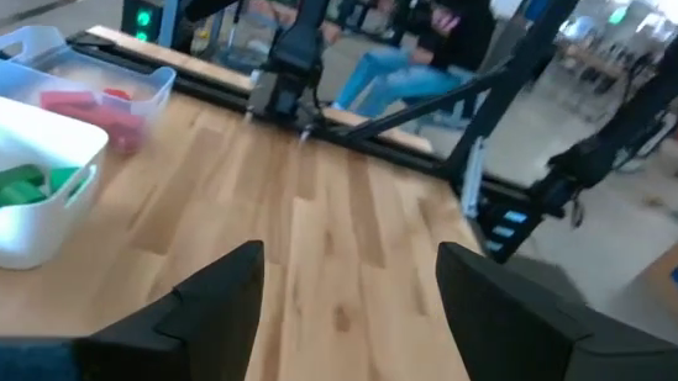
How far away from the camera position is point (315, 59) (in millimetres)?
667

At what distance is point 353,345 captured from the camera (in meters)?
0.408

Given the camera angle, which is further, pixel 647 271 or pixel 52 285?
pixel 647 271

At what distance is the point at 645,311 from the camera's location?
2.641 metres

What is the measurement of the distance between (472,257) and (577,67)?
18.548 ft

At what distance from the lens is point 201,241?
0.440 metres

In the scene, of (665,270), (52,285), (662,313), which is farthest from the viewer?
(665,270)

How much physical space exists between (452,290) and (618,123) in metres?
0.816

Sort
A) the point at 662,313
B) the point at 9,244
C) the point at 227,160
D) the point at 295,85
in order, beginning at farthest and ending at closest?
the point at 662,313, the point at 295,85, the point at 227,160, the point at 9,244

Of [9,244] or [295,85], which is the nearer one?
[9,244]

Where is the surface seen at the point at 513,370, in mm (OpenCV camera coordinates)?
(32, 34, 75)

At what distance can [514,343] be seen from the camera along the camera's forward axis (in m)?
0.075

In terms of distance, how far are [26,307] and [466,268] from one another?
36.4 centimetres

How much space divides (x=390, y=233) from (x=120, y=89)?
473 millimetres

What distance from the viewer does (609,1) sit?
4.433 meters

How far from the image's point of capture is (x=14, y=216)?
0.291 meters

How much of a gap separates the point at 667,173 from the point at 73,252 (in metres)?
6.897

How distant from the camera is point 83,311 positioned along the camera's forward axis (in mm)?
325

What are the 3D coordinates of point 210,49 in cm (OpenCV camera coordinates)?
(-86.8, -95.0, 265.8)

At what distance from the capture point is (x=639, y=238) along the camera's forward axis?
11.805 feet

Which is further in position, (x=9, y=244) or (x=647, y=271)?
(x=647, y=271)

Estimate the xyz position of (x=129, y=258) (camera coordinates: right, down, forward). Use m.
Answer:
(-0.208, 0.067, 0.385)

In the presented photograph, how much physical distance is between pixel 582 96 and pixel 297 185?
5310mm
